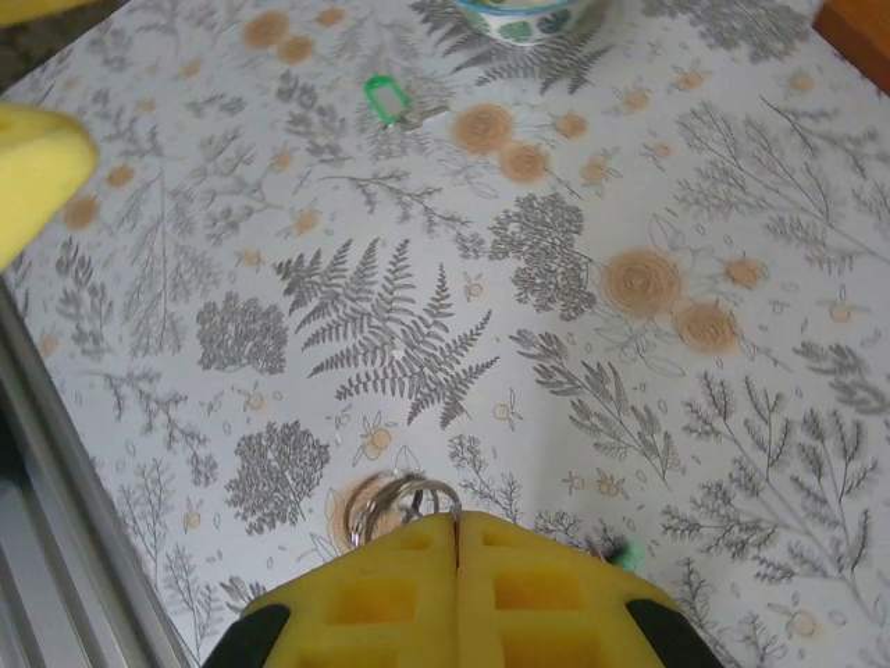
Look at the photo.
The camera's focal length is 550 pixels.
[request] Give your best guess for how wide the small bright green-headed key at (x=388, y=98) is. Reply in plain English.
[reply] The small bright green-headed key at (x=388, y=98) has a width of 2.5 cm.
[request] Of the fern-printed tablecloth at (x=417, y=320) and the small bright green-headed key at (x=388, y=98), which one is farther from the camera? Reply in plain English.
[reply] Of the small bright green-headed key at (x=388, y=98) and the fern-printed tablecloth at (x=417, y=320), the one farther from the camera is the small bright green-headed key.
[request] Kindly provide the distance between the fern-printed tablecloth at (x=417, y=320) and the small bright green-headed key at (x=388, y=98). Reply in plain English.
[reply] Straight-line distance, the fern-printed tablecloth at (x=417, y=320) to the small bright green-headed key at (x=388, y=98): 17.1 cm.
